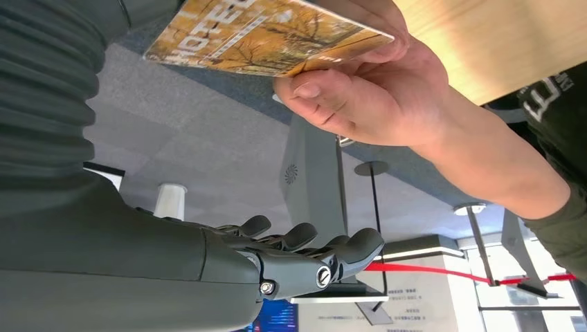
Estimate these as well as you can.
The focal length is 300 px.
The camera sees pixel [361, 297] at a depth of 113.5 cm.
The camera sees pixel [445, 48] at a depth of 39.7 cm.
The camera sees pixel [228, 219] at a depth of 379.4 cm.
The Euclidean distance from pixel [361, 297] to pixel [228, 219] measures 287.1 cm.
